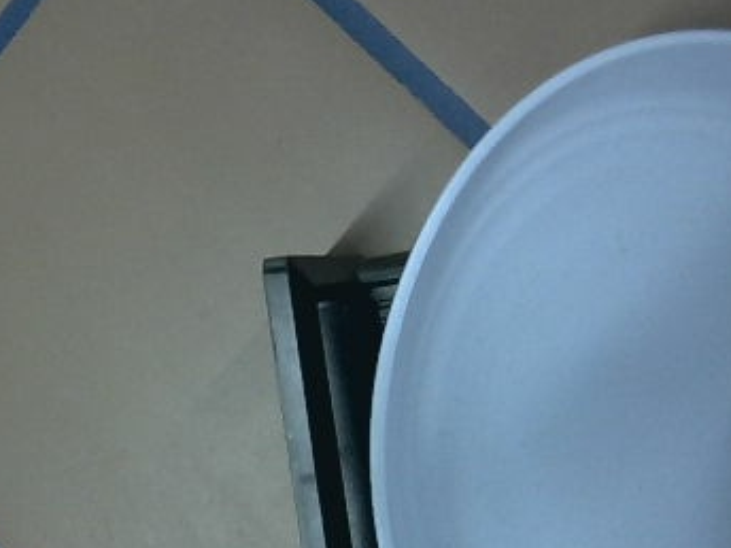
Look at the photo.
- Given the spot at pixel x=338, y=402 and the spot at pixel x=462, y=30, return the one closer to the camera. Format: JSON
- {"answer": "spot at pixel x=338, y=402"}
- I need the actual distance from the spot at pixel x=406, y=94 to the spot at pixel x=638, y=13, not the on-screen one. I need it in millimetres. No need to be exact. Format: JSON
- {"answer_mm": 73}
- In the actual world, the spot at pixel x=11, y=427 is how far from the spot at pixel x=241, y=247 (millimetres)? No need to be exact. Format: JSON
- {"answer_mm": 111}
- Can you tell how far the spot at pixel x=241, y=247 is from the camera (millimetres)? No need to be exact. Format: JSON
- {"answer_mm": 336}
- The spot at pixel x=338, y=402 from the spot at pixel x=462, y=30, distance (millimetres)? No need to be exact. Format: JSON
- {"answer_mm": 128}
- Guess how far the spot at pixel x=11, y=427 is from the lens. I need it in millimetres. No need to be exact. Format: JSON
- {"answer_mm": 352}
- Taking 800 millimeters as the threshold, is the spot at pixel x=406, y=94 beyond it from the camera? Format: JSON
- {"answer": false}
